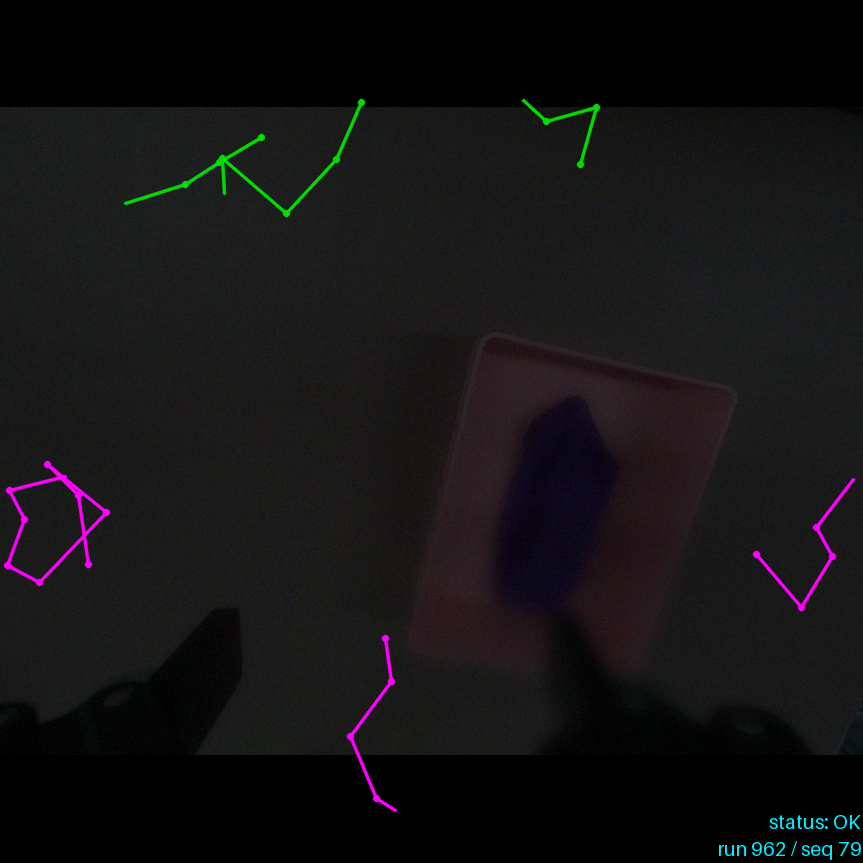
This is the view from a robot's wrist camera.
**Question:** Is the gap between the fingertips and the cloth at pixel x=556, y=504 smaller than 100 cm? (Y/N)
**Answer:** Y.

